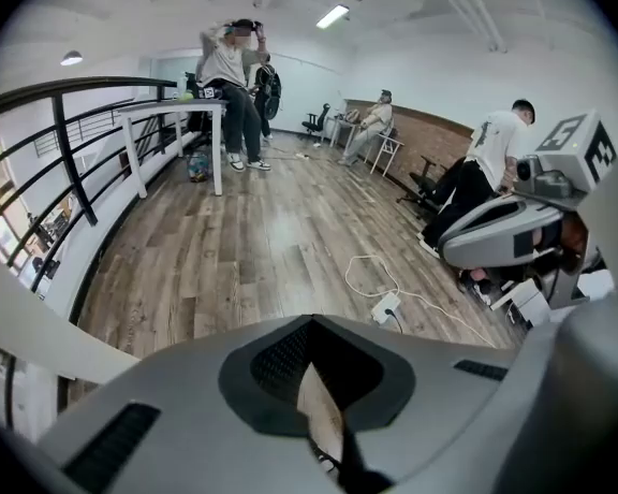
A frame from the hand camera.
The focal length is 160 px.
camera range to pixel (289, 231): 112 centimetres.
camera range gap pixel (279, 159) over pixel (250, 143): 69 centimetres.
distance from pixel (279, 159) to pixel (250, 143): 74 centimetres.
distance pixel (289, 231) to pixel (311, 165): 163 centimetres.
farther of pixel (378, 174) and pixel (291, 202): Pixel (378, 174).
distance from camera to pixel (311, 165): 229 centimetres.
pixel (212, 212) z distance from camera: 107 centimetres.
